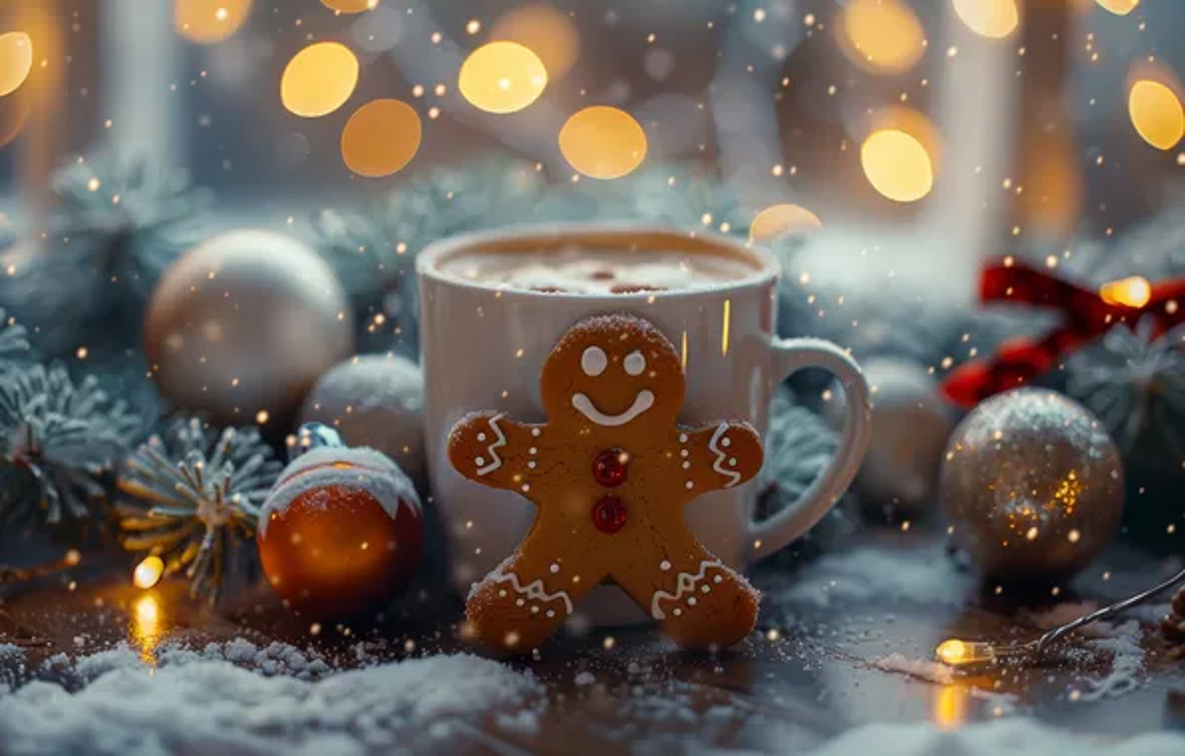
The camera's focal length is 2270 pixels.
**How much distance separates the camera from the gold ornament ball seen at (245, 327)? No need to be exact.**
About 0.65 metres from the camera.

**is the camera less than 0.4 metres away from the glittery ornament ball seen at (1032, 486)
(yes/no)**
No

